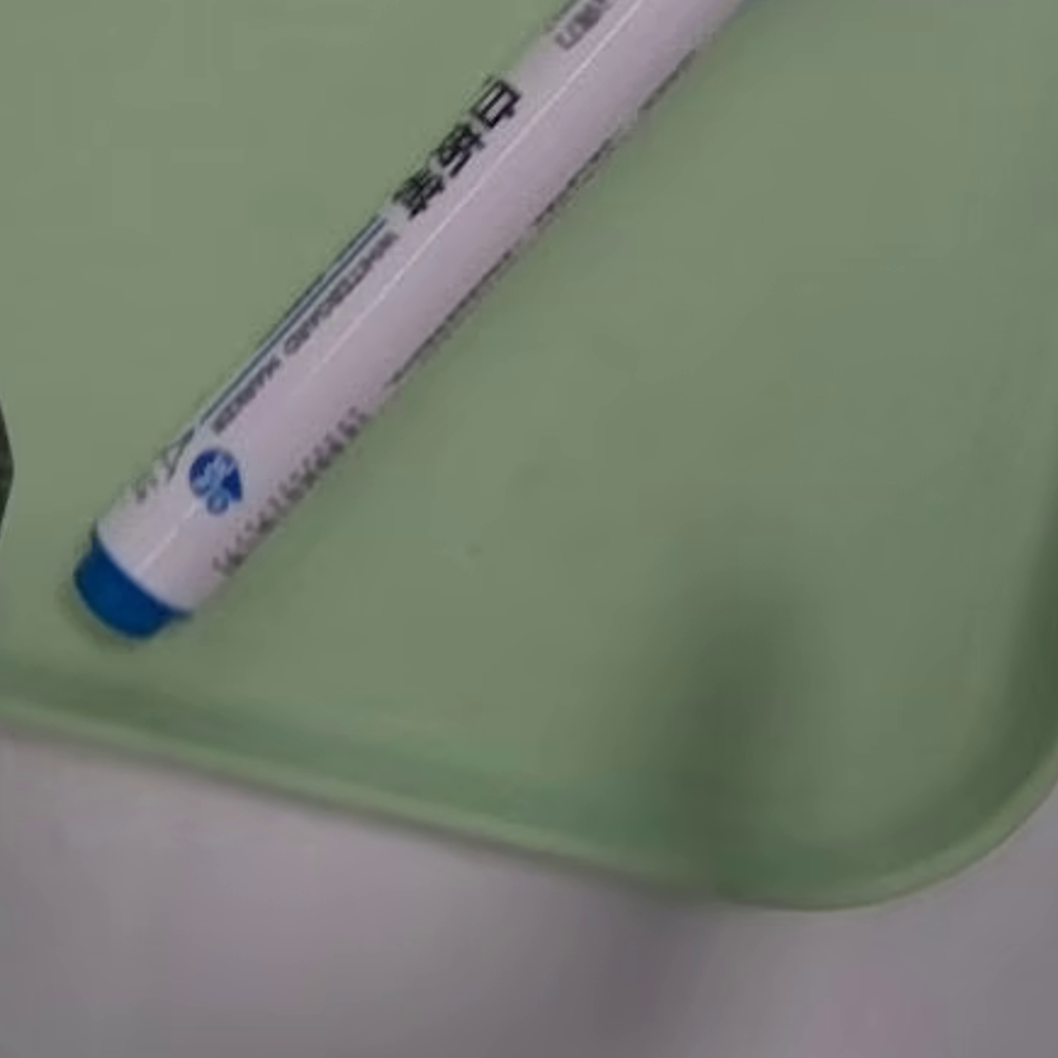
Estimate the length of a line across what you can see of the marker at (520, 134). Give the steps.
True size ≈ 1.5 cm
Opposite edges: (479, 98), (577, 185)
Size in pixels = √((577 - 479)² + (185 - 98)²) = 131 px
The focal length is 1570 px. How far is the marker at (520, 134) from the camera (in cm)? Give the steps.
Depth = focal length · true size / size in pixels = 1570 · 1.5 / 131 = 18.0 cm
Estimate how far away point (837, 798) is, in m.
0.197
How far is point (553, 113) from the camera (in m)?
0.176
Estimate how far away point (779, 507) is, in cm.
19.4
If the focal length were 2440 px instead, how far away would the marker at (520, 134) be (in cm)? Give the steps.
Depth = focal length · true size / size in pixels = 2440 · 1.5 / 131 = 27.9 cm
